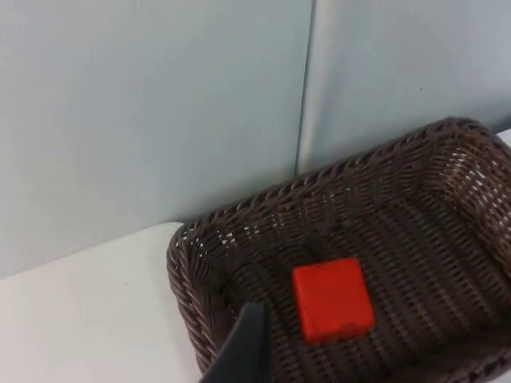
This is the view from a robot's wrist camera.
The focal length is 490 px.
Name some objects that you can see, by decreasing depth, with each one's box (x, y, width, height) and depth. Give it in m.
brown wicker basket: [168, 119, 343, 264]; 0.431 m
red cube: [293, 258, 81, 86]; 0.349 m

